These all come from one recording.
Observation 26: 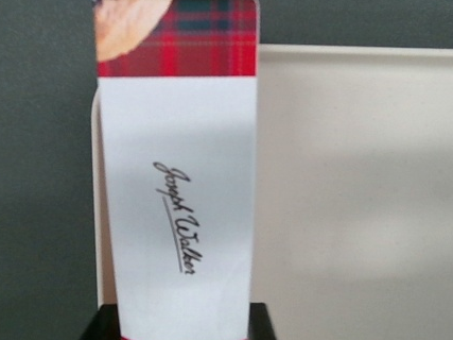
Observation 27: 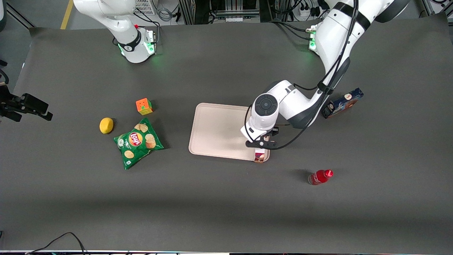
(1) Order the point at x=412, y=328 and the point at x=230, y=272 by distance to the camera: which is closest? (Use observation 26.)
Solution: The point at x=230, y=272
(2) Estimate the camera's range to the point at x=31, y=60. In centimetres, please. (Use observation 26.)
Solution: 21 cm
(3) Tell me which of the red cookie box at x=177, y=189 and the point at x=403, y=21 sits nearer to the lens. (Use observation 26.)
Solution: The red cookie box at x=177, y=189
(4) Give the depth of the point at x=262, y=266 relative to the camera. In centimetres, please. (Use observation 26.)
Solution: 22 cm
